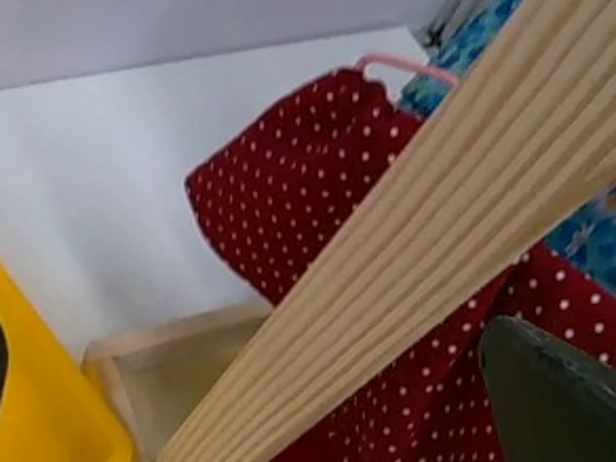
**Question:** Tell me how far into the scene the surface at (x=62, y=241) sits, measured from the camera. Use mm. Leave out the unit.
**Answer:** 684

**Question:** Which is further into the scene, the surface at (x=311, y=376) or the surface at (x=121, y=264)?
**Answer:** surface at (x=121, y=264)

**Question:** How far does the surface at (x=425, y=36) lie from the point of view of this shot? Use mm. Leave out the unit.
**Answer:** 1047

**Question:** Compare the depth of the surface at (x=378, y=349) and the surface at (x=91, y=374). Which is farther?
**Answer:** surface at (x=91, y=374)

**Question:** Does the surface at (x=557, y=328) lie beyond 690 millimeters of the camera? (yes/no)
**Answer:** No

